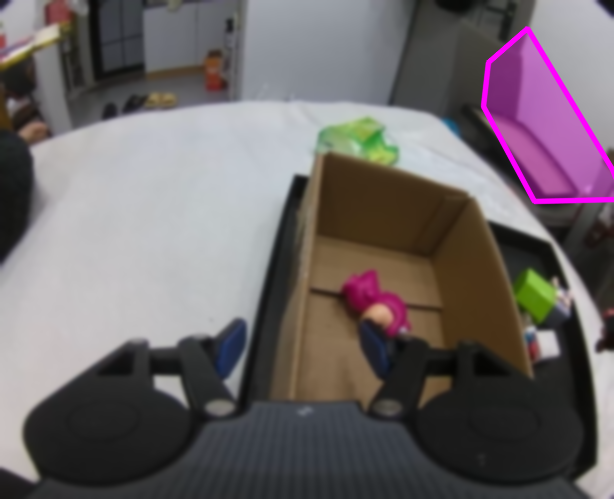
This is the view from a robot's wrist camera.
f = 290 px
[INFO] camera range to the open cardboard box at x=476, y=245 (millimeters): 215
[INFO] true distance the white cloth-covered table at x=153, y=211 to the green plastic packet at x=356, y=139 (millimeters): 291
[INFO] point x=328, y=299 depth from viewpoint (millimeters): 241
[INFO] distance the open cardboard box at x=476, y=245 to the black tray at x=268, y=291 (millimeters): 184
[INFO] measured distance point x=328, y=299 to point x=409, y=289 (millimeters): 82
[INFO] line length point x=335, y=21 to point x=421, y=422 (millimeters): 1634
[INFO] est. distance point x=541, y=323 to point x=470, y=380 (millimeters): 334
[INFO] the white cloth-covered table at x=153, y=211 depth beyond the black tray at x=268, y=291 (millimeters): 73
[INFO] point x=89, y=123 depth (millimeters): 1389
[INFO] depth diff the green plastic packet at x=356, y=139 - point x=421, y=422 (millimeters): 331
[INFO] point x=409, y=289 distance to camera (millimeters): 259
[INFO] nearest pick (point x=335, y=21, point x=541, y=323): point x=541, y=323
